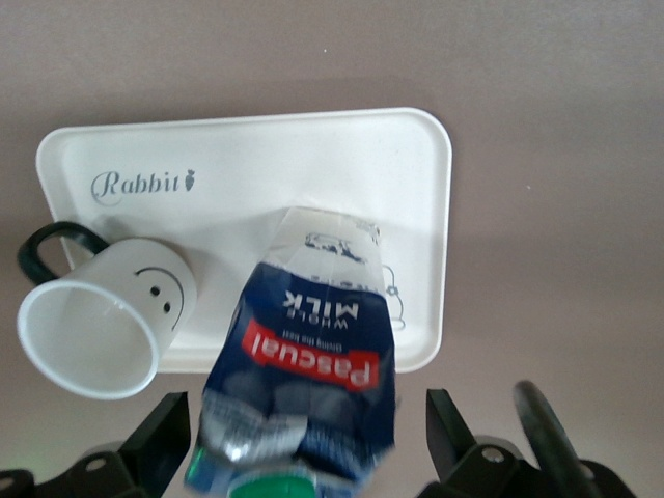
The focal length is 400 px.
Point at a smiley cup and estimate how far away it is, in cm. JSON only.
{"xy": [114, 316], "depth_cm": 31.4}
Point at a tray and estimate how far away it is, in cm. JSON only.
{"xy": [270, 156], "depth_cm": 29.2}
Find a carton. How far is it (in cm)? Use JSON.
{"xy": [311, 342], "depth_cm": 15.8}
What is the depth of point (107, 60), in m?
0.28
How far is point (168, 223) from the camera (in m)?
0.32
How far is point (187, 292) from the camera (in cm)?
31.4
